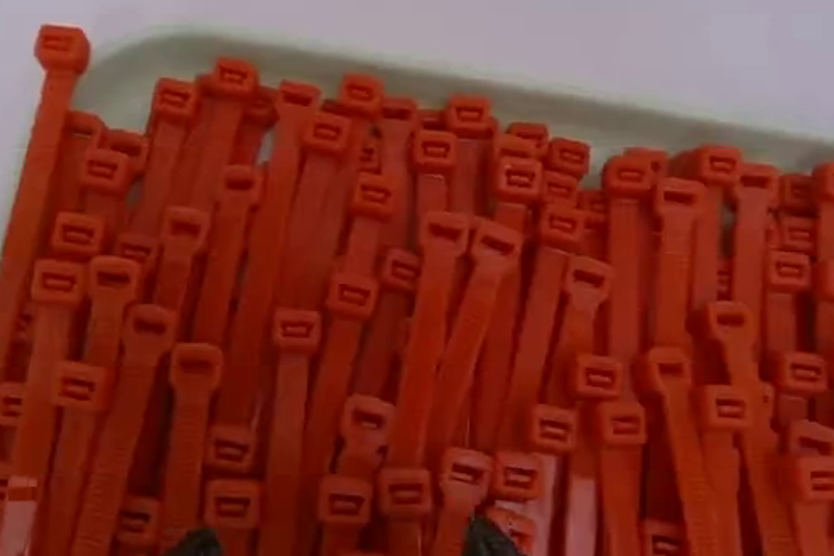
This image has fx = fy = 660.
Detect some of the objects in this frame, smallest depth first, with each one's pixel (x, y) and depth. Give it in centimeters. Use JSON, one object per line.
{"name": "red cable tie", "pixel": [194, 370], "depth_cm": 12.1}
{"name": "red cable tie", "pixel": [250, 321], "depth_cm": 12.6}
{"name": "red cable tie", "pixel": [495, 249], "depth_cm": 13.1}
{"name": "red cable tie", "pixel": [444, 237], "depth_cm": 13.1}
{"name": "red cable tie", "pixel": [559, 230], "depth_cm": 13.3}
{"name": "red cable tie", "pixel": [242, 186], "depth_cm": 13.5}
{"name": "red cable tie", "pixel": [176, 103], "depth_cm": 13.7}

